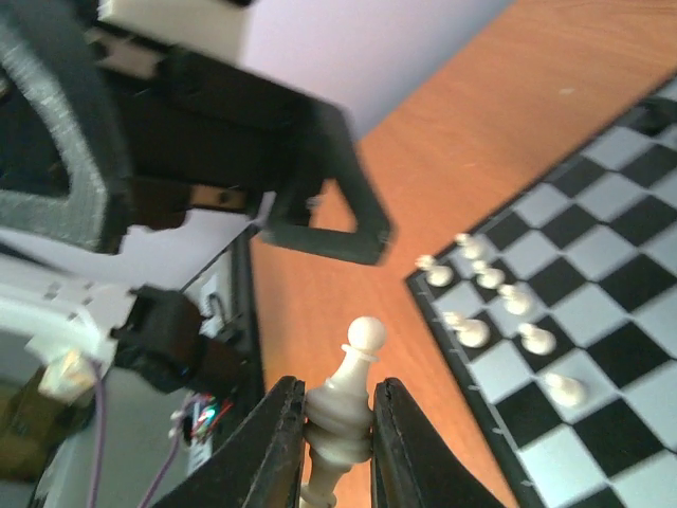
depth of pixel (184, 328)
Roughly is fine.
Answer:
The distance between the lens and pixel (184, 328) is 16 in.
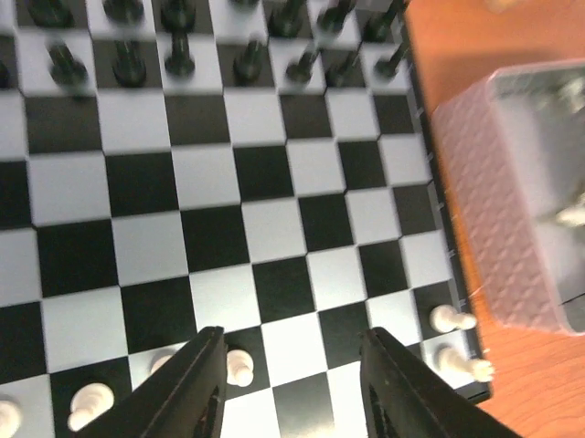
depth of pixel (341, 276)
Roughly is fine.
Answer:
The distance between the lens and pixel (341, 276) is 8 in.
